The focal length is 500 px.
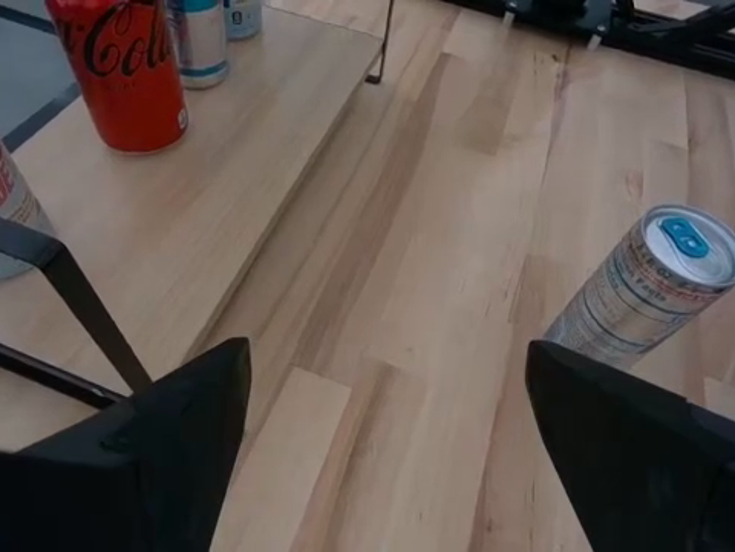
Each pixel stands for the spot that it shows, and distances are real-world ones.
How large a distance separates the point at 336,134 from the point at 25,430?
0.341 metres

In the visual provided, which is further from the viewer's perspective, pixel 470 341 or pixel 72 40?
pixel 470 341

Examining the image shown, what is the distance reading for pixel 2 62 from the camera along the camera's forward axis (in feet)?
6.737

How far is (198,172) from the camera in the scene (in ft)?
1.186

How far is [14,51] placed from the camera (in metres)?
2.105

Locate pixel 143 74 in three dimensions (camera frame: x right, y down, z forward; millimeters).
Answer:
(-146, -131, 318)

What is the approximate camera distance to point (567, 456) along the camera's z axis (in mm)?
92

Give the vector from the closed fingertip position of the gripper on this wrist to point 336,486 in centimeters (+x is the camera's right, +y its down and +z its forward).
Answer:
(-2.6, 10.4, 18.1)

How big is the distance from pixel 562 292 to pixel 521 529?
18.4 cm

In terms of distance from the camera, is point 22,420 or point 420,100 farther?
point 420,100

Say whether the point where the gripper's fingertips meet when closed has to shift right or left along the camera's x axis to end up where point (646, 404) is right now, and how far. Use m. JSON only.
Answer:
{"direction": "right", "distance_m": 0.035}

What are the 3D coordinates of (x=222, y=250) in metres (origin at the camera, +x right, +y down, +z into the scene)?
(-0.095, -0.017, 0.324)

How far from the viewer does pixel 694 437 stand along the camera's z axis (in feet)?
0.214

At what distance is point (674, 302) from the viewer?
24.9 centimetres

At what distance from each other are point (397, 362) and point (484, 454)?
0.081 metres

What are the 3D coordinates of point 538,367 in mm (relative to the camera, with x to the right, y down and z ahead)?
(36, 19, 104)

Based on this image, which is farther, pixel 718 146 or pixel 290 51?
pixel 718 146

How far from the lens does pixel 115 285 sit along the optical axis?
29.9 centimetres

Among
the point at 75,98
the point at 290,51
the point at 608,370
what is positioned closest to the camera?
the point at 608,370

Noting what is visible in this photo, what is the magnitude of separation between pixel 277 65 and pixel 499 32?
32.3 cm

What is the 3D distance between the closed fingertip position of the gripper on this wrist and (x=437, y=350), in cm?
24.8

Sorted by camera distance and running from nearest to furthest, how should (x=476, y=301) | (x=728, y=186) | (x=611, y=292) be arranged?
(x=611, y=292), (x=476, y=301), (x=728, y=186)

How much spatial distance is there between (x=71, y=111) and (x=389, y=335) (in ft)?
1.003

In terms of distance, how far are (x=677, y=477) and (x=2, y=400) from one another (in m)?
0.353

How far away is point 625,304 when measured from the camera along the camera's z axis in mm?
266

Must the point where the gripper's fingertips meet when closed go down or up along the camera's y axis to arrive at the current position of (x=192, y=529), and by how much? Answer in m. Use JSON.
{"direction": "down", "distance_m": 0.019}

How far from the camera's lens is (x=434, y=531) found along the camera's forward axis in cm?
28.3
